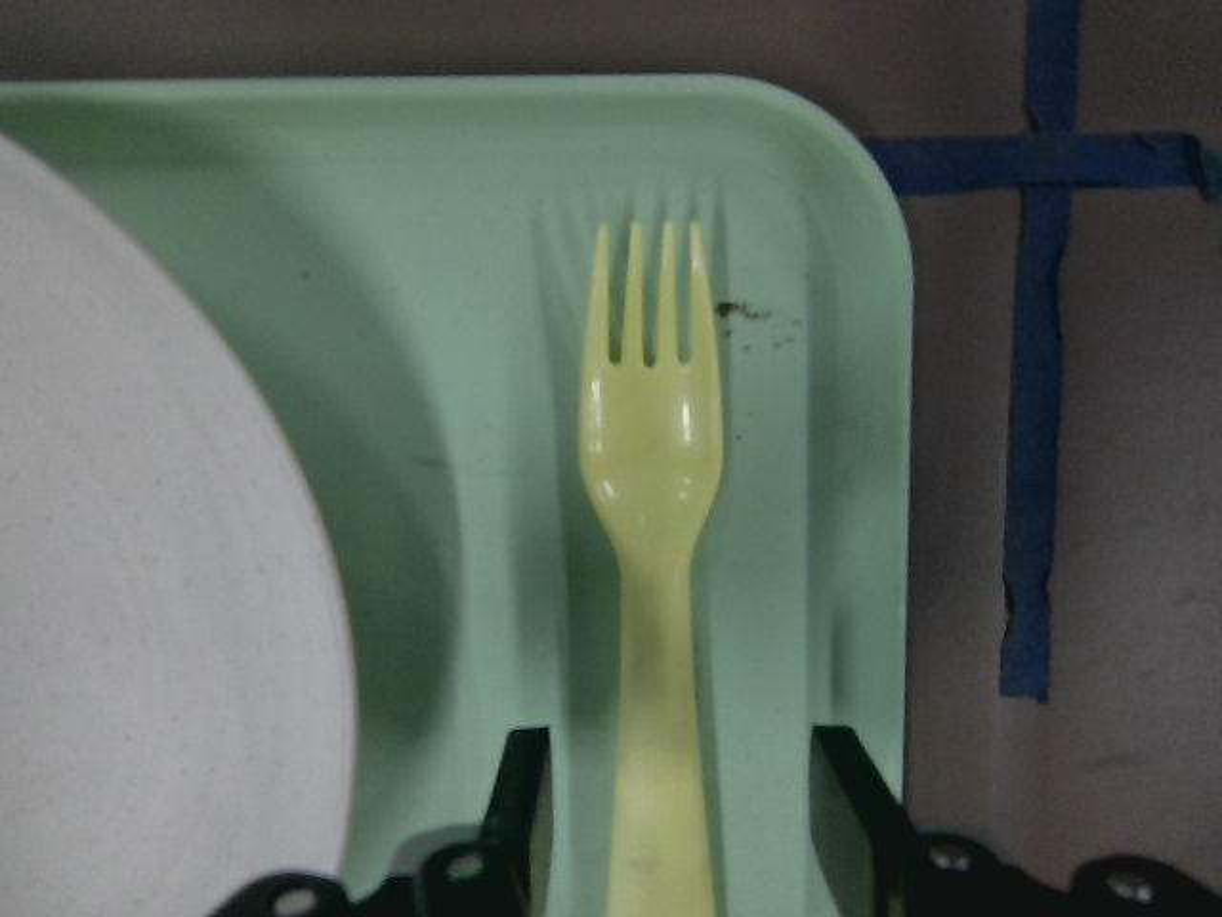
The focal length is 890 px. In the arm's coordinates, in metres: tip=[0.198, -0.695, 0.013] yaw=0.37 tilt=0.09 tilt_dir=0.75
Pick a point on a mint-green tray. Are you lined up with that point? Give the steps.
Mint-green tray: at (384, 237)
Going straight down, the gripper lands at: (676, 767)
Error right in the picture ≈ -0.049 m
Error up in the picture ≈ 0.098 m
Picture right, in the arm's axes = (cos(yaw), sin(yaw)) = (cos(0.37), sin(0.37)) = (0.932, 0.362)
Picture up, in the arm's axes = (-sin(yaw), cos(yaw)) = (-0.362, 0.932)
Move = error right * picture right + error up * picture up = -0.049 * (0.932, 0.362) + 0.098 * (-0.362, 0.932) = (-0.081, 0.074) m
New position = tip + move = (0.198, -0.695) + (-0.081, 0.074) = (0.117, -0.621) m
Length of the move = sqrt((-0.081)^2 + 0.074^2) = 0.110 m
Lined up (within 0.02 m)? 0.110 >= 0.02, so no
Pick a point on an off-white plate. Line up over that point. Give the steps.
Off-white plate: at (180, 715)
Going straight down, the gripper lands at: (676, 767)
Error right in the picture ≈ -0.089 m
Error up in the picture ≈ 0.015 m
Picture right, in the arm's axes = (cos(yaw), sin(yaw)) = (cos(0.37), sin(0.37)) = (0.932, 0.362)
Picture up, in the arm's axes = (-sin(yaw), cos(yaw)) = (-0.362, 0.932)
Move = error right * picture right + error up * picture up = -0.089 * (0.932, 0.362) + 0.015 * (-0.362, 0.932) = (-0.088, -0.018) m
New position = tip + move = (0.198, -0.695) + (-0.088, -0.018) = (0.110, -0.713) m
Length of the move = sqrt((-0.088)^2 + (-0.018)^2) = 0.090 m
Already lined up (within 0.02 m)? 0.090 >= 0.02, so no
